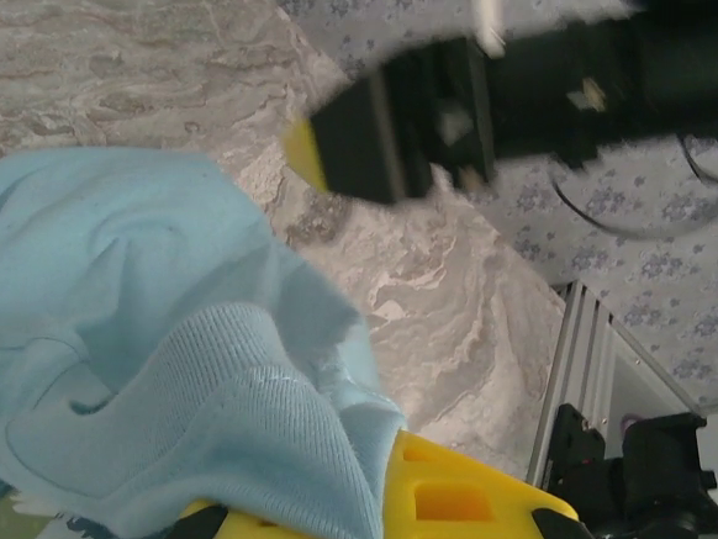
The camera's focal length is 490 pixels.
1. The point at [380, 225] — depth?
489 millimeters.
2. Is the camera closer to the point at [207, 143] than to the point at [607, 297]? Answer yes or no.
Yes.
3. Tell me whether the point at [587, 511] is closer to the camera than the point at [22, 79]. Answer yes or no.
No.
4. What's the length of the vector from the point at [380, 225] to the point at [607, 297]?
382 millimeters.
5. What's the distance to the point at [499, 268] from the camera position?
574 millimeters.
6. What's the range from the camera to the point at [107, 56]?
396 millimeters.
